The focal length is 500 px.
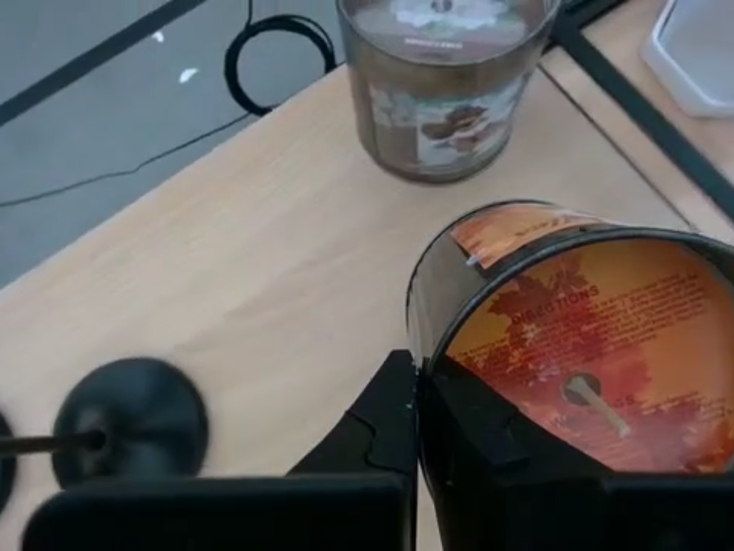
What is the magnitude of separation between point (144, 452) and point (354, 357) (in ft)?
0.306

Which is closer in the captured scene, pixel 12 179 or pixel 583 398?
pixel 583 398

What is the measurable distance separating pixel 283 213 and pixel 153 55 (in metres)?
1.417

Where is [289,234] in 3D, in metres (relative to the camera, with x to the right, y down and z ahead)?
(-0.036, -0.019, 0.231)

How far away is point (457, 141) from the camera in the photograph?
0.638 feet

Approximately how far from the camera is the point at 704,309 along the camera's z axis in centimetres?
11.2

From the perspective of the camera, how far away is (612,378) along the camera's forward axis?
0.118 m

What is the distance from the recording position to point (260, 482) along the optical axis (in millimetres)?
36

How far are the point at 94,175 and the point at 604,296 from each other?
1.454 m

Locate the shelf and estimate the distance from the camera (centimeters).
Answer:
(237,291), 22.6 centimeters

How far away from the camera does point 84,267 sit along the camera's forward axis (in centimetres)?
23.3

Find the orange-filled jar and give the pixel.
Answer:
(604,345)

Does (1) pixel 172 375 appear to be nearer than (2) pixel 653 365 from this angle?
No

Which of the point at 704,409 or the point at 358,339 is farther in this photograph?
the point at 358,339

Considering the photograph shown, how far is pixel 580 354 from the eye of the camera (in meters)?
0.118

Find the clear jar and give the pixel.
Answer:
(439,77)

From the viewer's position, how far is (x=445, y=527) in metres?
0.081

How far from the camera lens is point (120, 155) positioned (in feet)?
4.324

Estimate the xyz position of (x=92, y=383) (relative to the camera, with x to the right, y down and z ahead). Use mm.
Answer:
(-118, 46, 210)

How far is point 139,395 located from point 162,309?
1.57 inches
